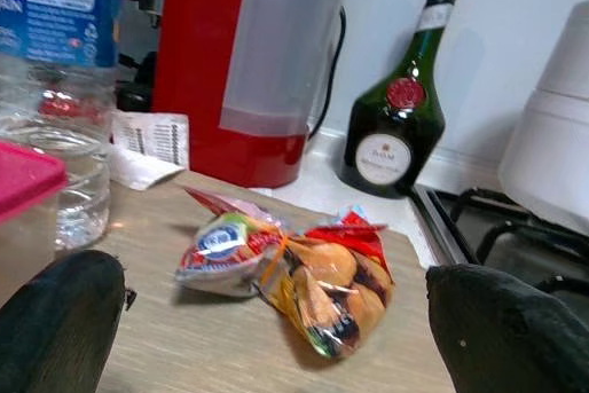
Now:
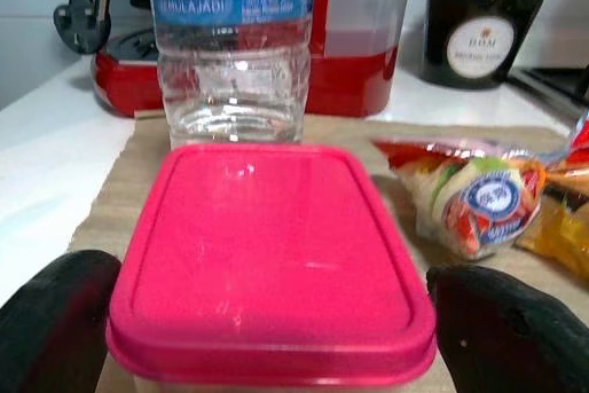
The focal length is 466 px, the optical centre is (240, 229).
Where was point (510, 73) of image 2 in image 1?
[414, 190]
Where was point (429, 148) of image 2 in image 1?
[210, 200]
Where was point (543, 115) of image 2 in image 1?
[416, 227]
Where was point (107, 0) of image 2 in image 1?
hidden
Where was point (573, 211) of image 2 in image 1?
[291, 272]
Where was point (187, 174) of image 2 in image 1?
out of view
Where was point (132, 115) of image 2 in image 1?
hidden
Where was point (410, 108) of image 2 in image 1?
[303, 193]
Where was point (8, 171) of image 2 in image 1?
out of view
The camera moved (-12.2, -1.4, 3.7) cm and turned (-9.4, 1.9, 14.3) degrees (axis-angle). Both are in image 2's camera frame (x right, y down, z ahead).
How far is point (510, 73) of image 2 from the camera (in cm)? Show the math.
Same point in image 1: (414, 190)
Lens distortion: small
With the camera's turn undone = (414, 190) rotated by (9.4, -1.9, -14.3) degrees = (378, 71)
Parallax in x = 378 - 510 = -132 px
Pixels from centre = 378 - 240 = 138 px
Depth = (focal length * move right - pixels from centre * move ahead) / parallax = (466 * (-12.2) - 138 * 3.7) / (-132) = (-5685.2 - 510.6) / (-132) = -6195.8 / (-132) = 46.9 cm
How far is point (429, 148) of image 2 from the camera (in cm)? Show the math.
Same point in image 1: (210, 200)
Lens distortion: small
With the camera's turn undone = (210, 200) rotated by (9.4, -1.9, -14.3) degrees = (178, 133)
Parallax in x = 178 - 429 = -251 px
Pixels from centre = 178 - 240 = -62 px
Depth = (focal length * move right - pixels from centre * move ahead) / parallax = (466 * (-12.2) - (-62) * 3.7) / (-251) = (-5685.2 - (-229.4)) / (-251) = -5455.8 / (-251) = 21.7 cm
